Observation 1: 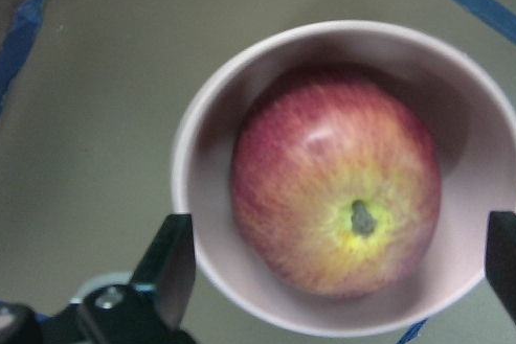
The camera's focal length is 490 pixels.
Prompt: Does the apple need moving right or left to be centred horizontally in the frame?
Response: left

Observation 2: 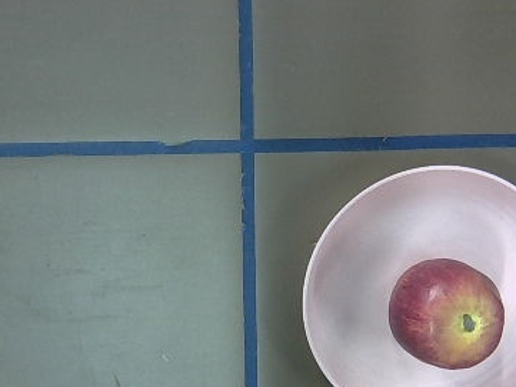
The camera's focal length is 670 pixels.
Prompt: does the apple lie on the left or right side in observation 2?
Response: right

